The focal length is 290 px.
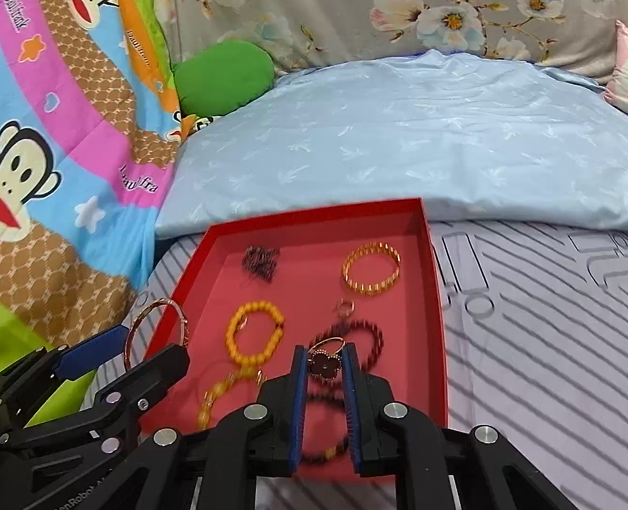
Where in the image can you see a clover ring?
(324, 360)

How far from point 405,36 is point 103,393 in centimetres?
107.9

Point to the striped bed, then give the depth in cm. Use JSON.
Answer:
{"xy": [563, 343], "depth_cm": 16.8}

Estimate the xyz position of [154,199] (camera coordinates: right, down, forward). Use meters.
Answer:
(-0.273, -0.101, 0.450)

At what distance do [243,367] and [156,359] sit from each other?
136 millimetres

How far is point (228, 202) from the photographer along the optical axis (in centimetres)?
38.4

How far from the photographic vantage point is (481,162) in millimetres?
311

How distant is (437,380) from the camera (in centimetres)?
17.3

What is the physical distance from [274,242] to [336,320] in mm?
128

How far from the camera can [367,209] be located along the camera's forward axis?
0.948ft

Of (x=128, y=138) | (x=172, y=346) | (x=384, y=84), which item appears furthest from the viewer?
(x=384, y=84)

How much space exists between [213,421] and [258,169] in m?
0.352

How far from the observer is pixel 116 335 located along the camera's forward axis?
15.1cm

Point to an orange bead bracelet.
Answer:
(255, 331)

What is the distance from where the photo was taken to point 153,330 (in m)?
0.311

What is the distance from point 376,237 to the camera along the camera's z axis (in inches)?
12.10

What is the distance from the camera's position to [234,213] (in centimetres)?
36.7

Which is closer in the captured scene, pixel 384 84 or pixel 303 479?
pixel 303 479

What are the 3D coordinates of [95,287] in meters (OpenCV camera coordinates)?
(-0.340, 0.041, 0.365)

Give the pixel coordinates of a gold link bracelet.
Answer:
[371,269]

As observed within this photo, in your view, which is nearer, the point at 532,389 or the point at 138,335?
the point at 532,389

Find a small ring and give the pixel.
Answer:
(344, 307)
